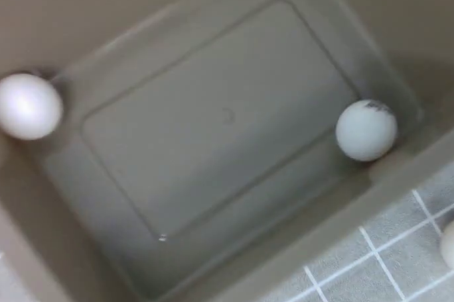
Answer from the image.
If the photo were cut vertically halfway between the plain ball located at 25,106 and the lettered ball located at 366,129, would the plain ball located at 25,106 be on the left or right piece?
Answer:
left
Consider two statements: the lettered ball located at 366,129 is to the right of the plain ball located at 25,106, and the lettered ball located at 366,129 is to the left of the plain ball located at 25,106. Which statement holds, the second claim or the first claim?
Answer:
the first claim
